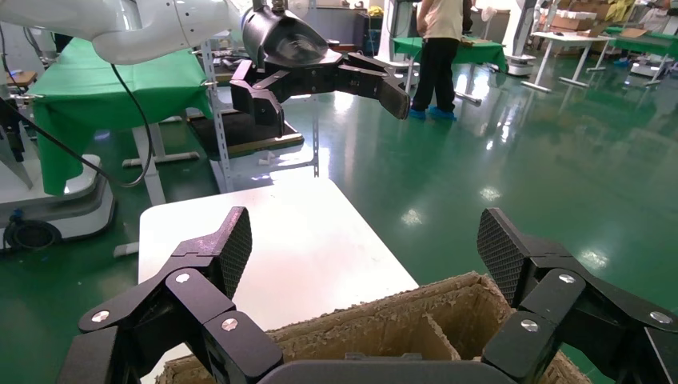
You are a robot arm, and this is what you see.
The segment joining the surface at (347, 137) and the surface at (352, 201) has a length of 1.03 metres.
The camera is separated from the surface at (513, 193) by 2.46 metres.
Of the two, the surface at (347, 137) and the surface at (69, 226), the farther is the surface at (347, 137).
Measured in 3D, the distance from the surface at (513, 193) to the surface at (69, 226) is 2.65 metres.
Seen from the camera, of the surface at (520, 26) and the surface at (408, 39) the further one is the surface at (520, 26).
